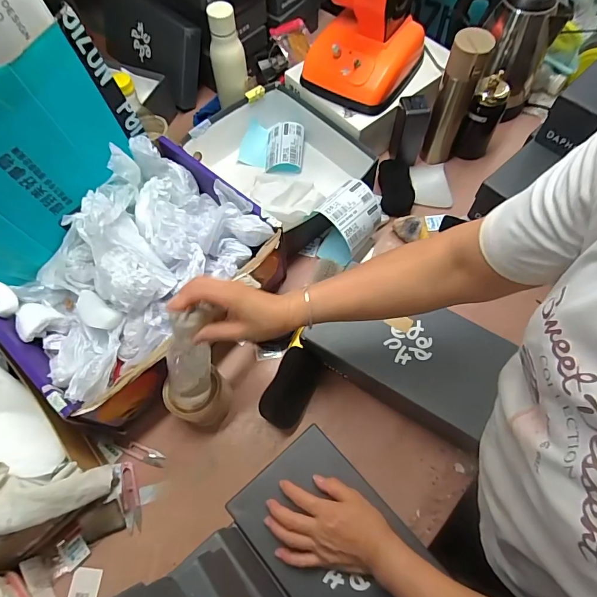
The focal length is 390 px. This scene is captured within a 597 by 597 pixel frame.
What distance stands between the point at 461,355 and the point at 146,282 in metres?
0.462

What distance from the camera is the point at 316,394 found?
2.075 feet

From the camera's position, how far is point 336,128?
771 millimetres

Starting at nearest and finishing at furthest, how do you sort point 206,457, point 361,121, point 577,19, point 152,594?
point 152,594 → point 206,457 → point 361,121 → point 577,19

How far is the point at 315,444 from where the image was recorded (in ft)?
1.727

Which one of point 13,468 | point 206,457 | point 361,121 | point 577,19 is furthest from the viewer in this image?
point 577,19

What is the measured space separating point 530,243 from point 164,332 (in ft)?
1.570

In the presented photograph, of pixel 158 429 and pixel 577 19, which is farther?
pixel 577 19

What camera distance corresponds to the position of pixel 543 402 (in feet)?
0.994

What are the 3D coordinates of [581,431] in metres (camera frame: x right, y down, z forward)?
(0.193, 0.091, 0.258)

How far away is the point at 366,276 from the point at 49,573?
609 millimetres

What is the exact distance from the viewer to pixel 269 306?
0.454m

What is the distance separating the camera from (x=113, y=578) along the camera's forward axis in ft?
1.769

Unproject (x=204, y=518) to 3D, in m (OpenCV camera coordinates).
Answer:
(-0.142, 0.332, 0.569)

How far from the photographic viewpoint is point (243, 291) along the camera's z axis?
454mm

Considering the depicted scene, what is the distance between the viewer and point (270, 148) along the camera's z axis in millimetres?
847

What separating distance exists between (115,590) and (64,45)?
73.0 cm

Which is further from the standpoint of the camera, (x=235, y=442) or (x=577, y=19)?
(x=577, y=19)

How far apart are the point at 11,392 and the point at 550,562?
25.64 inches

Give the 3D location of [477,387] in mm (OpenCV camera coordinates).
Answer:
(248, 124, 530)

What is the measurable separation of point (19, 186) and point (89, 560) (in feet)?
1.782

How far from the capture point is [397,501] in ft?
1.858

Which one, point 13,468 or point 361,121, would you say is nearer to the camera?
point 13,468
